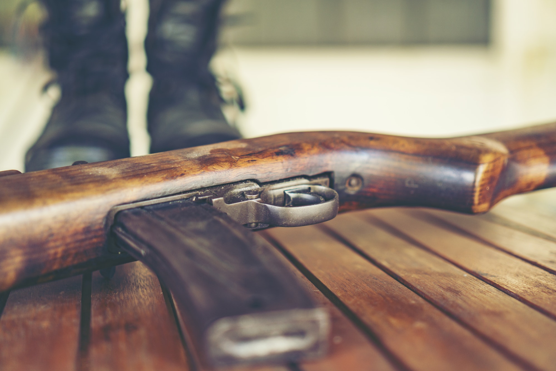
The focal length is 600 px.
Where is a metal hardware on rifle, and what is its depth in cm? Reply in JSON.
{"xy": [260, 201], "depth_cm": 41.0}
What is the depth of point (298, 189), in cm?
43.2
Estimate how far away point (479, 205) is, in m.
0.46
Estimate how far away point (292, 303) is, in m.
0.30
